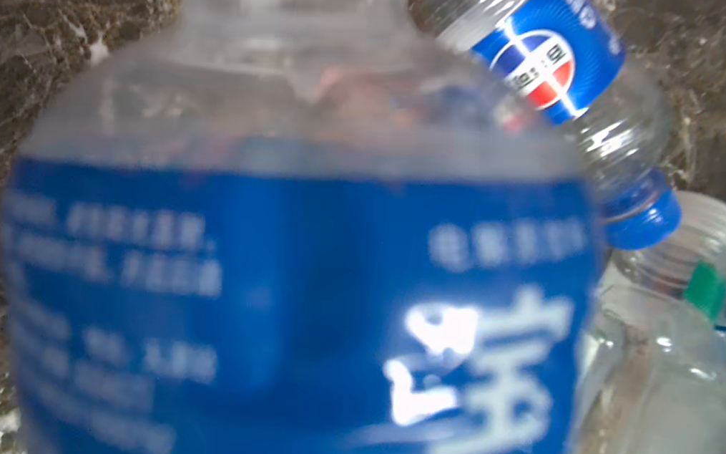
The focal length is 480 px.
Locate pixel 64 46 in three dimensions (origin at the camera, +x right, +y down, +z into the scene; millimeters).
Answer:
(-110, -63, 155)

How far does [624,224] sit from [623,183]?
2.3 centimetres

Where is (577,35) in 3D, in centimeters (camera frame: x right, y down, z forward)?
(7.0, -6.2, 18.7)

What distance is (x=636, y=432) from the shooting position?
0.202 meters

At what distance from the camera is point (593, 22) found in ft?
0.626

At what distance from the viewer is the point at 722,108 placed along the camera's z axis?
1.073 feet

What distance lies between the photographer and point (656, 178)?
22.8 cm

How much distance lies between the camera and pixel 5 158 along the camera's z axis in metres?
0.145

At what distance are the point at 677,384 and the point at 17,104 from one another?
261mm

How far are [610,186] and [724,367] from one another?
84mm

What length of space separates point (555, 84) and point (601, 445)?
0.387ft

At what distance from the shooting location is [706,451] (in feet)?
0.702

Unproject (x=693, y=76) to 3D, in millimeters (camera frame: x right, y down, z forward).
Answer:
(173, -78, 316)

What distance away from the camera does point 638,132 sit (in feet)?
0.672

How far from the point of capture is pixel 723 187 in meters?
0.325

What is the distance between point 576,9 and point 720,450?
158 mm

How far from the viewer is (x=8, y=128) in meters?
0.146
